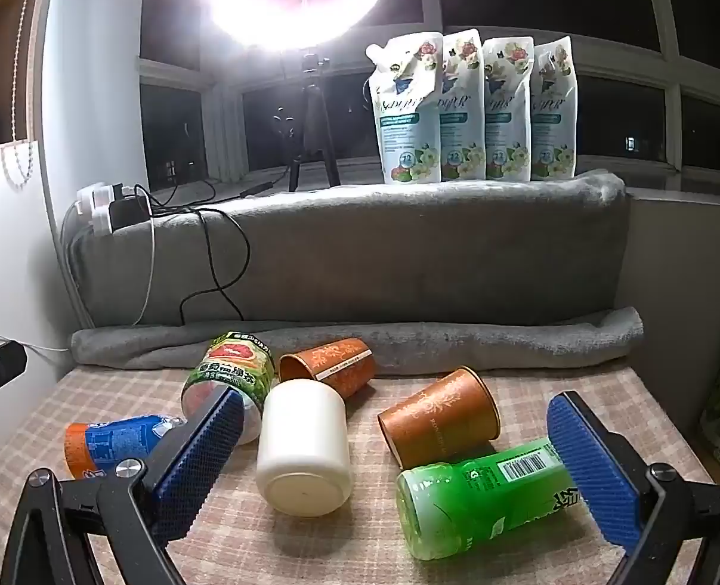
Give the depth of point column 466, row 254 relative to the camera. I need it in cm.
38.3 cm.
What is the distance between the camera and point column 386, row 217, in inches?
15.0 in.
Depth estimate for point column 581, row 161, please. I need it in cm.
96.1 cm.
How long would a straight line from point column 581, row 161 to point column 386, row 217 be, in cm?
94.9 cm.
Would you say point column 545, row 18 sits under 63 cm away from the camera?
No.
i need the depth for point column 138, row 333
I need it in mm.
453 mm.
